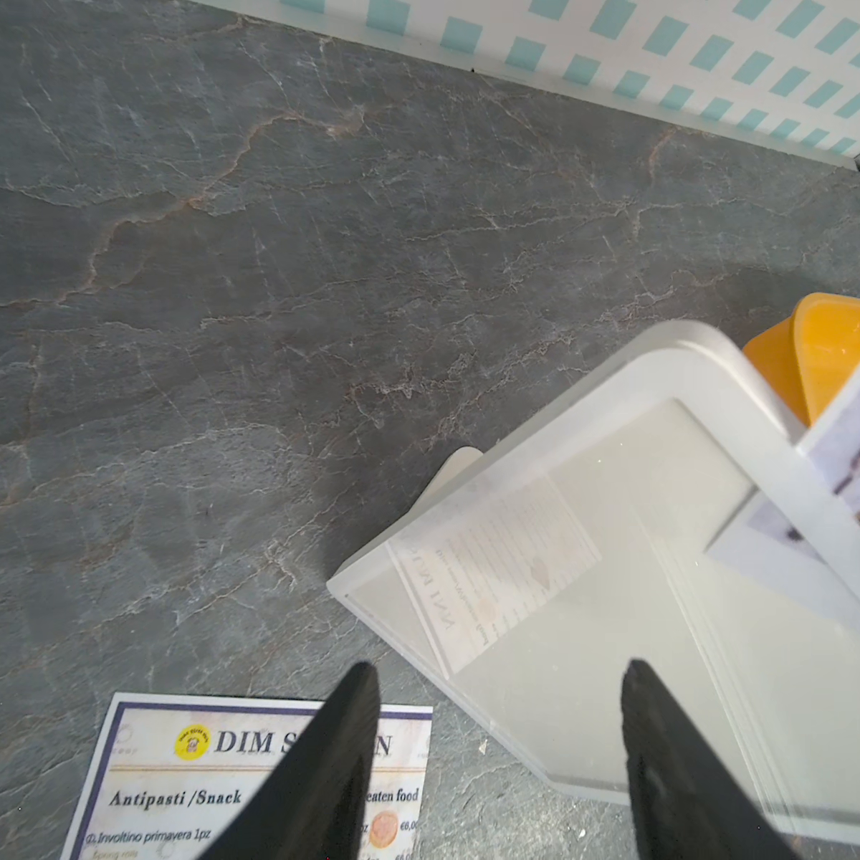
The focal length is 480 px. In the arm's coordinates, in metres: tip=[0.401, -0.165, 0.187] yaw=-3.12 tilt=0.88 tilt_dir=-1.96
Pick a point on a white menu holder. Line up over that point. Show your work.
White menu holder: pixel (540, 575)
Going straight down, the gripper lands at: (349, 627)
Error right in the picture ≈ 0.034 m
Error up in the picture ≈ 0.021 m
Picture right, in the arm's axes = (cos(yaw), sin(yaw)) = (cos(-3.12), sin(-3.12)) = (-1.000, -0.022)
Picture up, in the arm's axes = (-sin(yaw), cos(yaw)) = (0.022, -1.000)
Move = error right × picture right + error up × picture up = 0.034 × (-1.000, -0.022) + 0.021 × (0.022, -1.000) = (-0.034, -0.022) m
New position = tip + move = (0.401, -0.165) + (-0.034, -0.022) = (0.367, -0.187) m
Length of the move = √((-0.034)² + (-0.022)²) = 0.040 m
Lined up before moving (within 0.02 m)? 0.040 ≥ 0.02, so no
